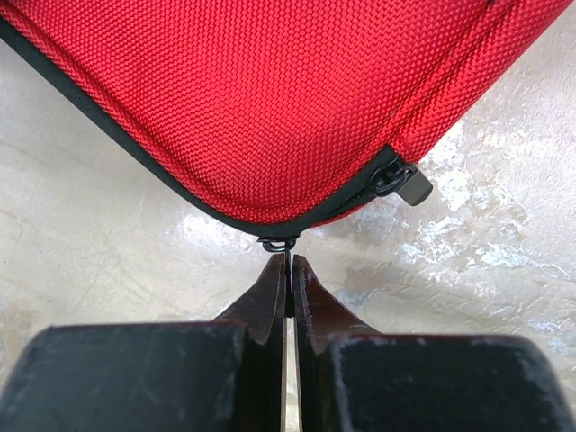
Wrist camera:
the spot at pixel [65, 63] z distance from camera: 12 cm
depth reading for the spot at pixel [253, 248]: 21 cm
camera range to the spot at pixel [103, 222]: 22 cm
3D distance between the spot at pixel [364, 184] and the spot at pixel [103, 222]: 18 cm
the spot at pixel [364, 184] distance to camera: 12 cm
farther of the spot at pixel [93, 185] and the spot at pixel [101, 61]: The spot at pixel [93, 185]
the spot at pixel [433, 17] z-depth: 11 cm
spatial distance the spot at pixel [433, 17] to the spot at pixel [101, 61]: 11 cm
